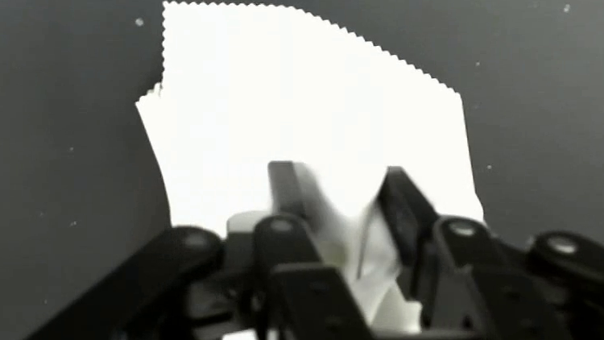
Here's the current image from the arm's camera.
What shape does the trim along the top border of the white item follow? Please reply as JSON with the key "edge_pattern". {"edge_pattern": "zigzag"}
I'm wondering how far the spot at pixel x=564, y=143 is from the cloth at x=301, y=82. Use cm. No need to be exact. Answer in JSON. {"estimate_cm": 11}
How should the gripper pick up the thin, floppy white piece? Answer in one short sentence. Pinch a fold of it gently and lift slowly so it doesn't slip or bunch up.
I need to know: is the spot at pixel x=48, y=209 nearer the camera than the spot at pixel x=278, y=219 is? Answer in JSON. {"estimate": false}
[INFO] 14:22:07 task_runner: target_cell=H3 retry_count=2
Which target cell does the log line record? Cell H3
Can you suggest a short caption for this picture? Gripper reaching for a white cloth
